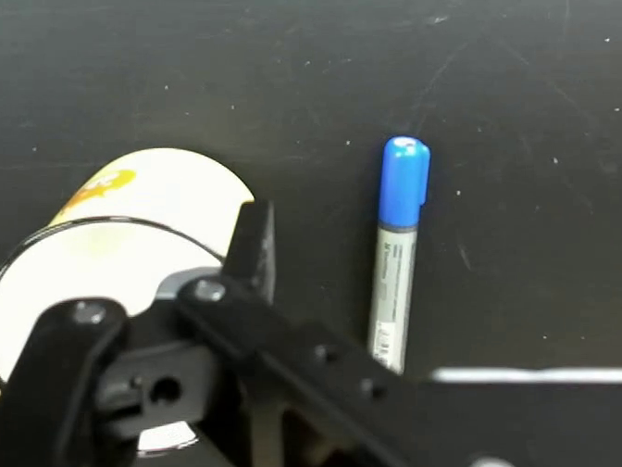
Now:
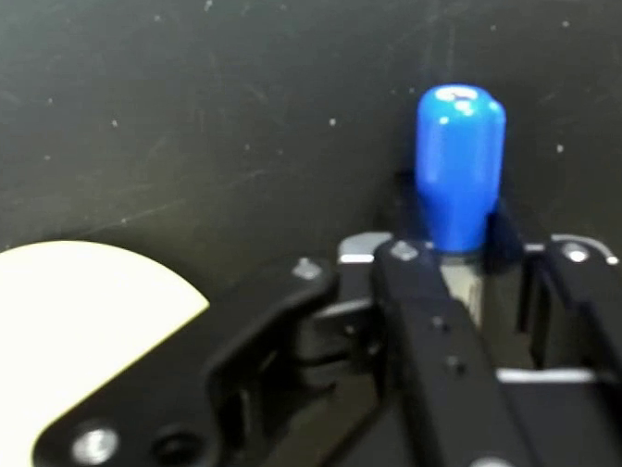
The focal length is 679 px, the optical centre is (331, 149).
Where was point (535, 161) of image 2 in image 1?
[443, 196]
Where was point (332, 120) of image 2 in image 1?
[348, 142]
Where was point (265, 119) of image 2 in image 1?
[313, 130]
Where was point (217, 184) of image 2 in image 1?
[273, 157]
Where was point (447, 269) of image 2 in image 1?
[386, 235]
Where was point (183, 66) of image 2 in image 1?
[281, 89]
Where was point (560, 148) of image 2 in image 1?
[458, 193]
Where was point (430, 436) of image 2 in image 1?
on the gripper
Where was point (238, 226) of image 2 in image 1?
[275, 184]
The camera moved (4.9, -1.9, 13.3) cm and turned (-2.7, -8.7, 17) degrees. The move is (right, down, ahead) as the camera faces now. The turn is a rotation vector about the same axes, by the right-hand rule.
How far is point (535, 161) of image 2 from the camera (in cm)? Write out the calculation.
Match in image 1: (443, 196)
Lens distortion: small
Without the rotation = (443, 196) rotated by (2.7, 8.7, -17) degrees = (555, 114)
Disparity in y = 114 − 161 = -47 px
Pixels from centre = 114 − 149 = -35 px
Depth = (focal length × move down − pixels from centre × move ahead) / disparity = (679 × (-1.9) − (-35) × 13.3) / (-47) = (-1290.1 − (-465.5)) / (-47) = -824.6 / (-47) = 17.5 cm
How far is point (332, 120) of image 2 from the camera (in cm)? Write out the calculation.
Match in image 1: (348, 142)
Lens distortion: small
Without the rotation = (348, 142) rotated by (2.7, 8.7, -17) degrees = (443, 90)
Disparity in x = 443 − 332 = 111 px
Pixels from centre = 443 − 331 = 112 px
Depth = (focal length × move right − pixels from centre × move ahead) / disparity = (679 × 4.9 − 112 × 13.3) / 111 = (3327.1 − 1489.6) / 111 = 1837.5 / 111 = 16.6 cm
